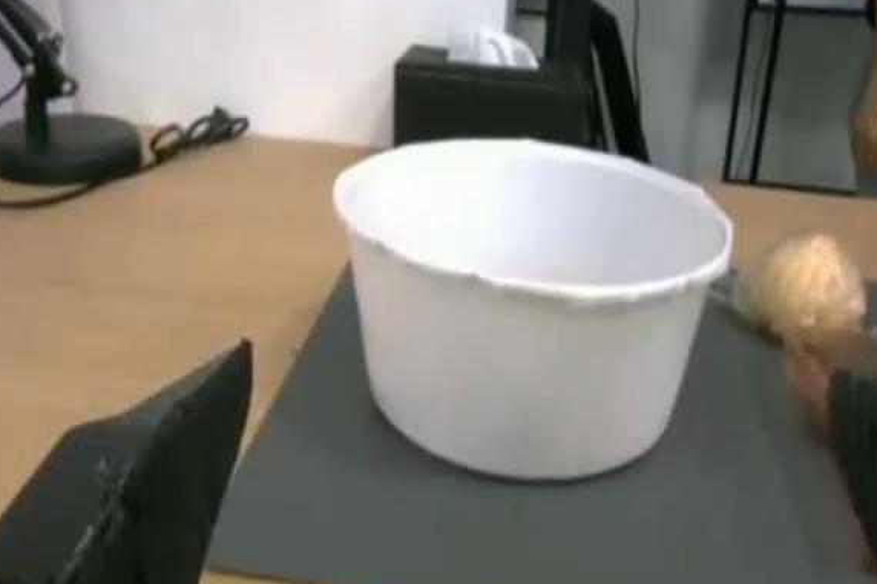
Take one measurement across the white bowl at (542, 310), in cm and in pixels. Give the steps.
True size ≈ 17.9 cm
Endpoints: (359, 310), (701, 310)
Size in pixels = 701 − 359 = 342 px
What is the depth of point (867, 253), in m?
0.721
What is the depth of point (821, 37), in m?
2.906
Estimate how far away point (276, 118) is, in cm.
92.1
